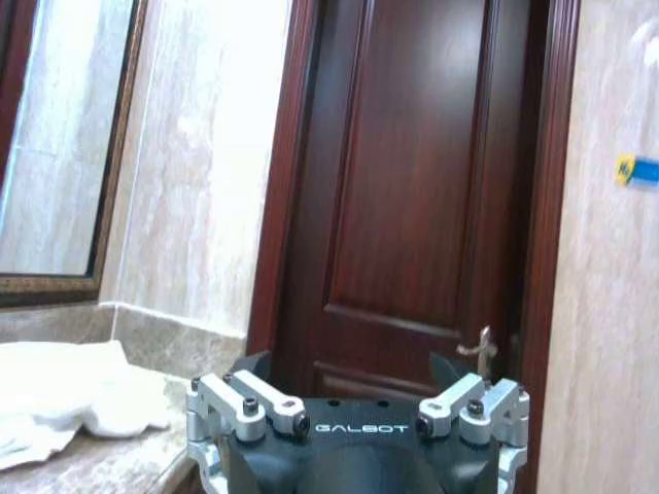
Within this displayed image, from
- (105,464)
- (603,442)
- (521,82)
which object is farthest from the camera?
(521,82)

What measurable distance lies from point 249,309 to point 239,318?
0.035 metres

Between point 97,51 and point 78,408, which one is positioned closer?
point 78,408

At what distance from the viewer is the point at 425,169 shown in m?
1.076

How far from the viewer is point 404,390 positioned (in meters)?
1.038

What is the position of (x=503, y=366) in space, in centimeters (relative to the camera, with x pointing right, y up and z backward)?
(50.6, -26.1, -100.3)

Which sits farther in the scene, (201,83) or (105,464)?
(201,83)

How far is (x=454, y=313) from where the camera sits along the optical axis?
3.441ft

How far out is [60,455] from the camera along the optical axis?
0.534 metres

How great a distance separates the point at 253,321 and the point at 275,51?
60.0cm

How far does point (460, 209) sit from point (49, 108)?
125.6 centimetres

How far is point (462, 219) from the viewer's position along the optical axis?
106.5cm

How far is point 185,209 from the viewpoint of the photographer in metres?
0.978

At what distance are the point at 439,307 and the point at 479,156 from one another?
15.06 inches

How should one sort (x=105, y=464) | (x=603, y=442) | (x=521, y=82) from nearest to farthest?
(x=105, y=464) → (x=603, y=442) → (x=521, y=82)

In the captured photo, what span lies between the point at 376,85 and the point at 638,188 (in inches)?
31.45

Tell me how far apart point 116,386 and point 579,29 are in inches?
54.08

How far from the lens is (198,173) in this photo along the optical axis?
986mm

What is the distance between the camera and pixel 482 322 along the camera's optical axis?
41.10 inches

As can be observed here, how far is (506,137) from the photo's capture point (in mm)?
1075

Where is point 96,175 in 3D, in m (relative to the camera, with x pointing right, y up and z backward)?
(-0.695, 0.165, -0.983)

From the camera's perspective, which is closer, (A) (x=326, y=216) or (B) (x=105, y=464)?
(B) (x=105, y=464)

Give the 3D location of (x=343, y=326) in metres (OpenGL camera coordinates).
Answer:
(0.030, -0.178, -1.050)
